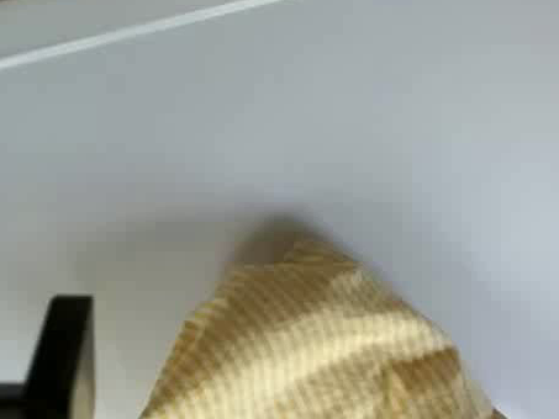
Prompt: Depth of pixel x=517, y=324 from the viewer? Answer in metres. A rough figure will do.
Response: 0.63 metres

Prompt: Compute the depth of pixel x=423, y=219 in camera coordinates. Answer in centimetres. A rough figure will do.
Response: 60 centimetres

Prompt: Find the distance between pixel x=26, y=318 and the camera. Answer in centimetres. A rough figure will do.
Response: 53 centimetres

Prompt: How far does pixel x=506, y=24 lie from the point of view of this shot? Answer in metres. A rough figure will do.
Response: 0.60 metres

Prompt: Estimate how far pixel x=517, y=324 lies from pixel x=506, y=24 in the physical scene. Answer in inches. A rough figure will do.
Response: 8 inches

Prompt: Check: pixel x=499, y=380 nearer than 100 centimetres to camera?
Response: yes

